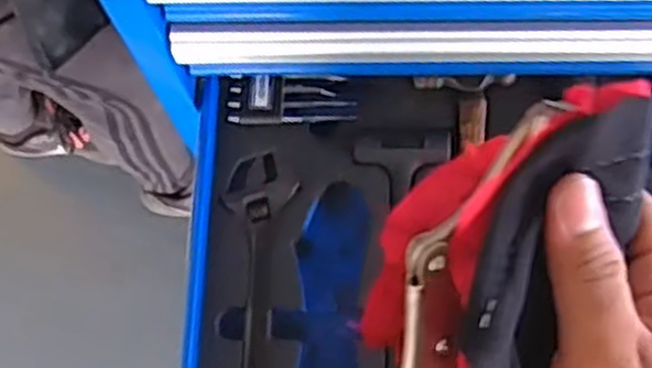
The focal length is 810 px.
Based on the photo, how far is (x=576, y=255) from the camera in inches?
9.76

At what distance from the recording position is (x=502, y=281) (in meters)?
0.246

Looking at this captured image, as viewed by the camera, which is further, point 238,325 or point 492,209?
point 238,325

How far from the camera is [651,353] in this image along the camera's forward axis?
0.788ft

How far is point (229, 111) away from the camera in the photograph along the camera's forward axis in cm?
77.2

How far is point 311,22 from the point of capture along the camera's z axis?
708 mm

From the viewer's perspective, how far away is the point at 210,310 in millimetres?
706

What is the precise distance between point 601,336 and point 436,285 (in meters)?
0.056

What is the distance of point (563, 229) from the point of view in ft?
0.822

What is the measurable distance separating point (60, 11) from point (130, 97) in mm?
206

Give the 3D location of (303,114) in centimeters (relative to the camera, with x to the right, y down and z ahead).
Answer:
(-2.0, -6.5, 77.0)

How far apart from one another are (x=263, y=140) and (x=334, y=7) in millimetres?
140

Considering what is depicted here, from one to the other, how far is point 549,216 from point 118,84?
80.1cm

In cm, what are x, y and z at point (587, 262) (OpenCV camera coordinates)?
(8.1, 2.4, 24.6)

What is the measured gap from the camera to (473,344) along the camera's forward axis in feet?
0.784

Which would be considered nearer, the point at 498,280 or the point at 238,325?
the point at 498,280

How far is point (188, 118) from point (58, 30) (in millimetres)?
182

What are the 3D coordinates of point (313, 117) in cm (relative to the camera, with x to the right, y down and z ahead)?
(-1.1, -6.2, 76.5)

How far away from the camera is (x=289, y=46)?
28.45 inches

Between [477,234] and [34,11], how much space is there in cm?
64.2
